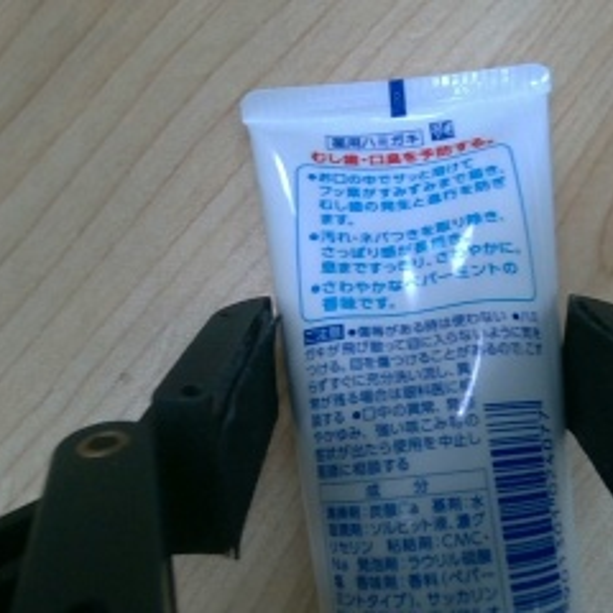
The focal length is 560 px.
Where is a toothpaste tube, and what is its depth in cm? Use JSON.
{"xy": [402, 164], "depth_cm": 10.7}
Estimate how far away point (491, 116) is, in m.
0.109
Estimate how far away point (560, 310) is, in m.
0.114
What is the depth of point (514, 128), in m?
0.108
